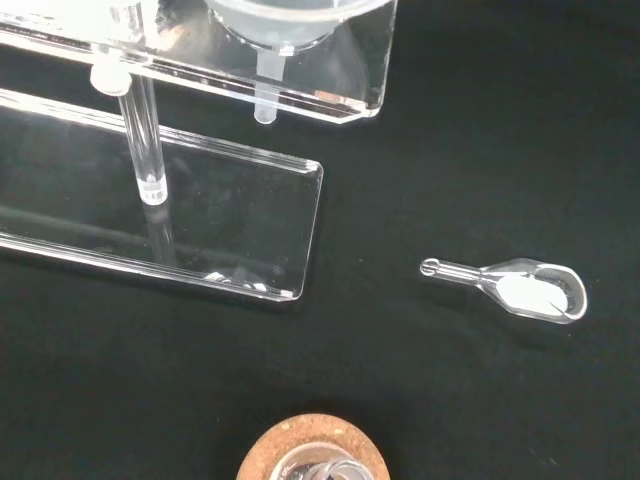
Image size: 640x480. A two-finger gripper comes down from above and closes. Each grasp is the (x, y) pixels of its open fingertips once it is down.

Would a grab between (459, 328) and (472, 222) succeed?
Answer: No

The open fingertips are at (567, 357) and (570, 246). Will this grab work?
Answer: Yes

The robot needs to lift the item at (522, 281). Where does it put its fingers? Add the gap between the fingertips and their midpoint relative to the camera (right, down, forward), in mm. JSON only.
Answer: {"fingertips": [[518, 340], [522, 233]], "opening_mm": 74, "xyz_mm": [127, 29, 394]}

